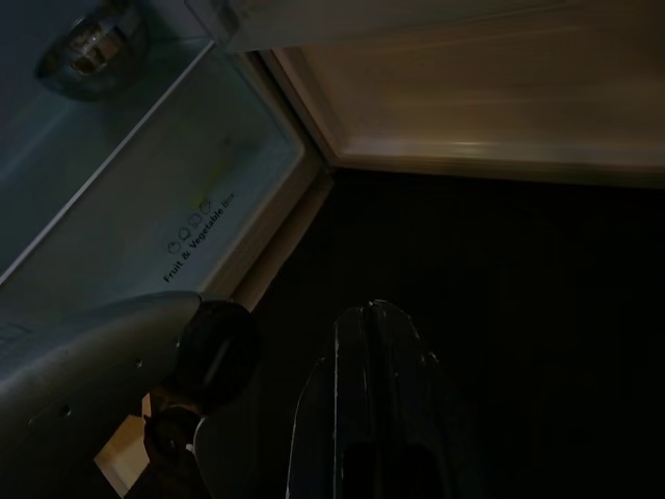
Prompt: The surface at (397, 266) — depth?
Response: Looking through the camera, the surface at (397, 266) is about 427 millimeters away.

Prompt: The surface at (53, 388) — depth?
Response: Looking through the camera, the surface at (53, 388) is about 210 millimeters away.

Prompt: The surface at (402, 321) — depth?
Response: Looking through the camera, the surface at (402, 321) is about 95 millimeters away.

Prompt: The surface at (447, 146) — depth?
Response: Looking through the camera, the surface at (447, 146) is about 457 millimeters away.

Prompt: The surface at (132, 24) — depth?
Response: Looking through the camera, the surface at (132, 24) is about 433 millimeters away.

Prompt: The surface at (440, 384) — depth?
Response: Looking through the camera, the surface at (440, 384) is about 77 millimeters away.

